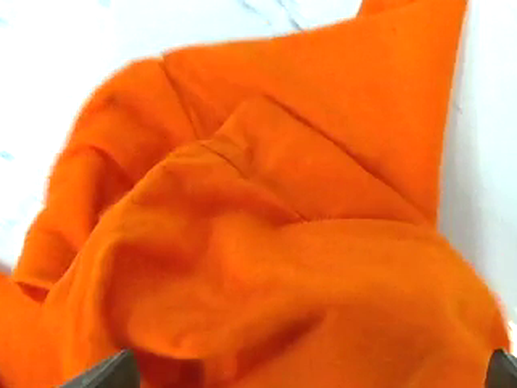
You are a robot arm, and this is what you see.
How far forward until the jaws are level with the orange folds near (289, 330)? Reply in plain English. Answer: 5.5 centimeters forward.
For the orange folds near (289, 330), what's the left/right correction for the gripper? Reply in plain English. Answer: Approximately 0.8 centimeters left.
